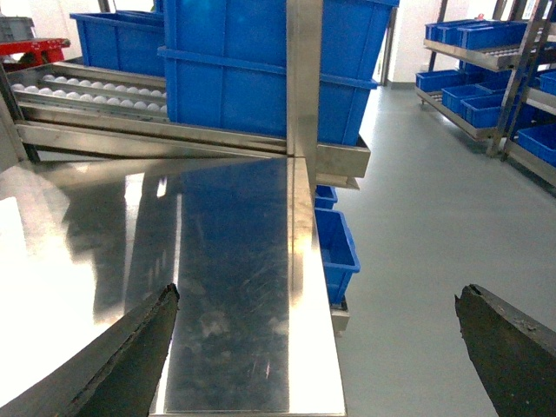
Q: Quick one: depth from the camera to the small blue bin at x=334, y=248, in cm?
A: Approximately 129.9 centimeters.
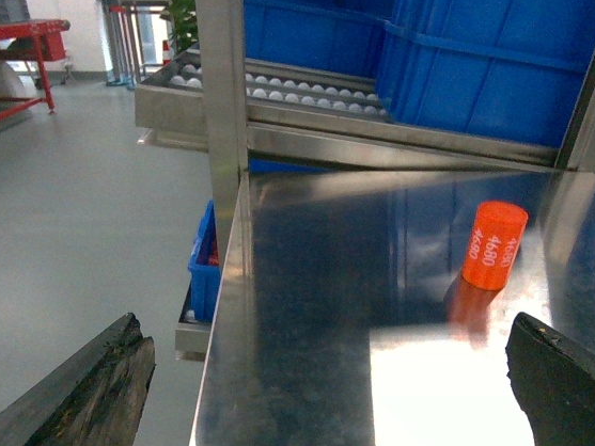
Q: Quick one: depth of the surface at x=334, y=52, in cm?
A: Approximately 120.8 centimeters.
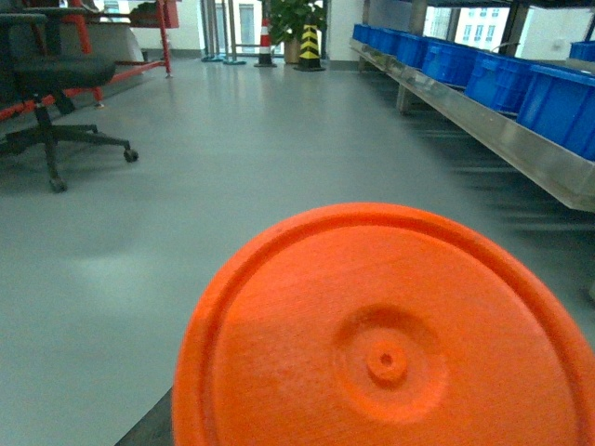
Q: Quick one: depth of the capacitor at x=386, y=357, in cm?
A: Approximately 7.8 centimeters.
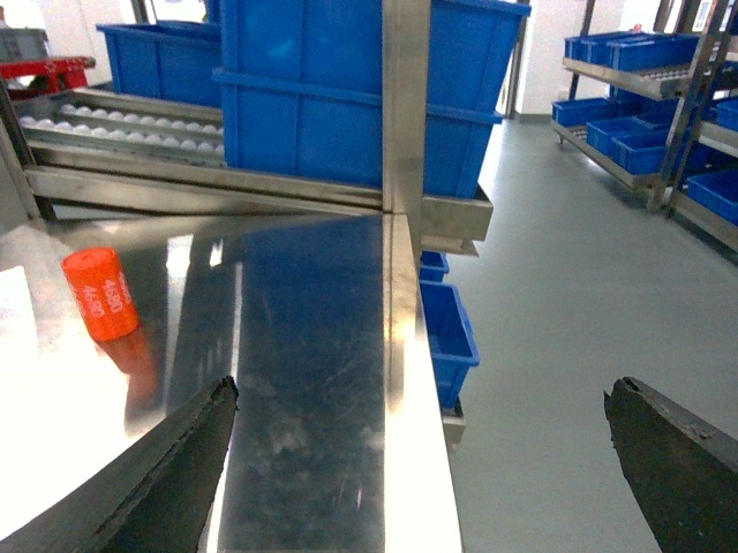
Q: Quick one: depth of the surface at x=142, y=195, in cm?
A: Approximately 74.7 centimeters.
